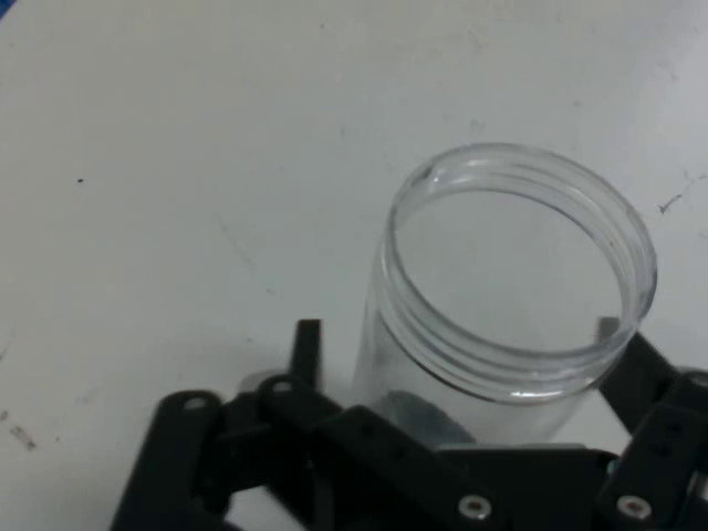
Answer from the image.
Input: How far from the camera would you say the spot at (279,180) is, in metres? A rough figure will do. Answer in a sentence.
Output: Looking through the camera, the spot at (279,180) is about 0.40 metres away.
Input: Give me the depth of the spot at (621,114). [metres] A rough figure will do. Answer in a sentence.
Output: Seen from the camera, the spot at (621,114) lies at a depth of 0.45 metres.
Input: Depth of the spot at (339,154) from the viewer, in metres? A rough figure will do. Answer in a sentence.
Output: The picture puts the spot at (339,154) at a depth of 0.42 metres.
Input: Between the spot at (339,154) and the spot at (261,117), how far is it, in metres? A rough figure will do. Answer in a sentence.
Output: In the real scene, the spot at (261,117) and the spot at (339,154) are separated by 0.06 metres, point to point.
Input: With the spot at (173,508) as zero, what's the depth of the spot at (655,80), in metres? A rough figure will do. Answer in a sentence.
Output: From the camera, the spot at (655,80) is more distant than the spot at (173,508) by 0.37 metres.
